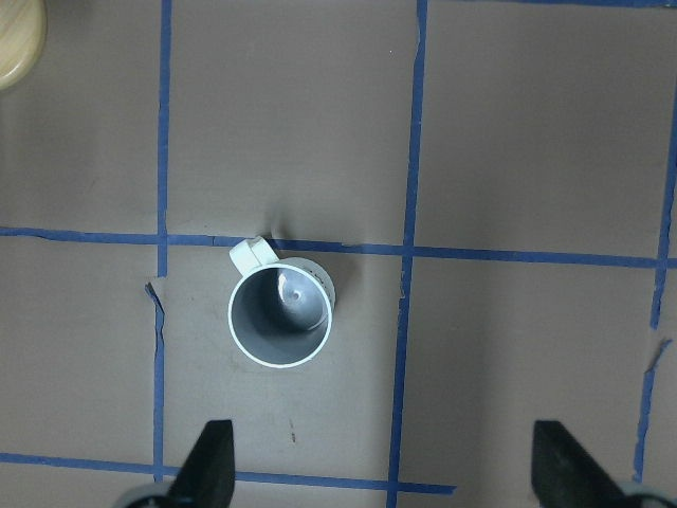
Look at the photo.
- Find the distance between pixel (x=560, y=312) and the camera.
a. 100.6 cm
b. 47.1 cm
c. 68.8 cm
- b. 47.1 cm
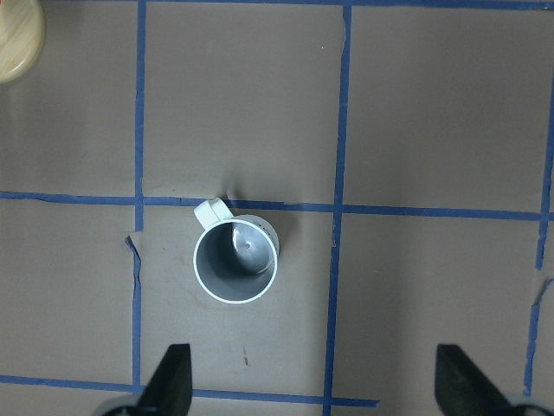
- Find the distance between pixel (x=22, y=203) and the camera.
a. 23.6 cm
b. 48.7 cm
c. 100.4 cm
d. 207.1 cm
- b. 48.7 cm
